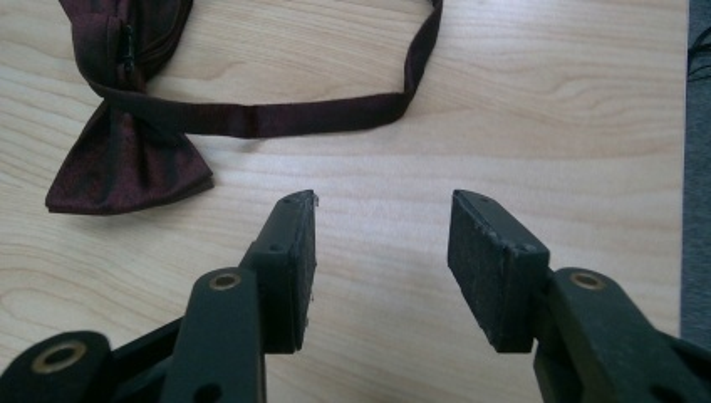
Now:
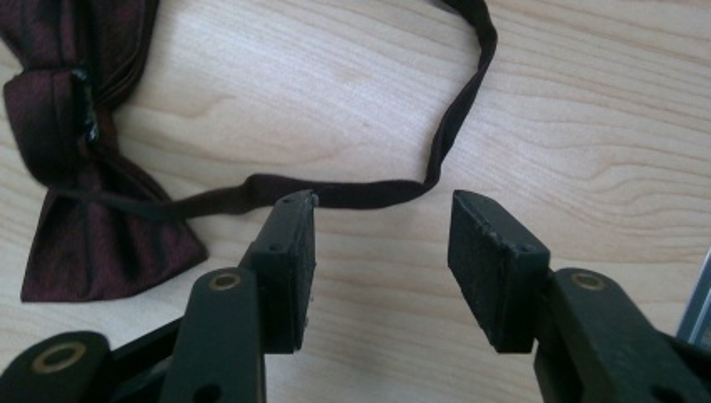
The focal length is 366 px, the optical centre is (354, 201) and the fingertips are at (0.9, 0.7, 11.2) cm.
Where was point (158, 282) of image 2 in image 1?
[167, 197]
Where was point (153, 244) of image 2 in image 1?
[166, 166]
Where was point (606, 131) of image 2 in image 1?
[553, 56]
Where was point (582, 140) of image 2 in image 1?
[534, 64]
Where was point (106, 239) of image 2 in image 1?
[127, 152]
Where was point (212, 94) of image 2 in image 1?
[225, 62]
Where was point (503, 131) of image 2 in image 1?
[465, 64]
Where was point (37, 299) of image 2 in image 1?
[60, 204]
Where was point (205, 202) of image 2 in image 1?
[213, 116]
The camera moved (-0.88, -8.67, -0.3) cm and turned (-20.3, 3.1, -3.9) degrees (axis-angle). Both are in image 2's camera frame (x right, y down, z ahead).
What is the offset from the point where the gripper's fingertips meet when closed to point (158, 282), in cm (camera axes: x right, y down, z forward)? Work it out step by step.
In image 1: (167, 197)
Lens distortion: small
Corrected for the turn = (167, 197) rotated by (20.3, -3.1, 3.9) degrees = (131, 43)
Disparity in y = 43 − 282 = -239 px
Pixels from centre = 43 − 201 = -158 px
Depth = (focal length × move down − pixels from centre × move ahead) ÷ disparity = (366 × (-8.67) − (-158) × (-0.3)) ÷ (-239) = (-3173.22 − 47.4) ÷ (-239) = -3220.62 ÷ (-239) = 13.5 cm
Right of the camera = (x − centre x) × depth ÷ focal length = (158 − 354) × 13.5 ÷ 366 = -7.2 cm
Down from the camera = (y − centre y) × depth ÷ focal length = (282 − 201) × 13.5 ÷ 366 = 3.0 cm
Offset = (right, down, depth) − fingertips = (-7.2, 3.0, 13.5) − (0.9, 0.7, 11.2) = (-8.1, 2.3, 2.3) cm
Between the fingers? no
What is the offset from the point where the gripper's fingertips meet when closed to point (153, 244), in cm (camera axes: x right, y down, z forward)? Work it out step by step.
In image 1: (166, 166)
Lens distortion: small
Corrected for the turn = (166, 166) rotated by (20.3, -3.1, 3.9) degrees = (125, 5)
Disparity in y = 5 − 244 = -239 px
Pixels from centre = 5 − 201 = -196 px
Depth = (focal length × move down − pixels from centre × move ahead) ÷ disparity = (366 × (-8.67) − (-196) × (-0.3)) ÷ (-239) = (-3173.22 − 58.8) ÷ (-239) = -3232.02 ÷ (-239) = 13.5 cm
Right of the camera = (x − centre x) × depth ÷ focal length = (153 − 354) × 13.5 ÷ 366 = -7.4 cm
Down from the camera = (y − centre y) × depth ÷ focal length = (244 − 201) × 13.5 ÷ 366 = 1.6 cm
Offset = (right, down, depth) − fingertips = (-7.4, 1.6, 13.5) − (0.9, 0.7, 11.2) = (-8.3, 0.9, 2.3) cm
Between the fingers? no
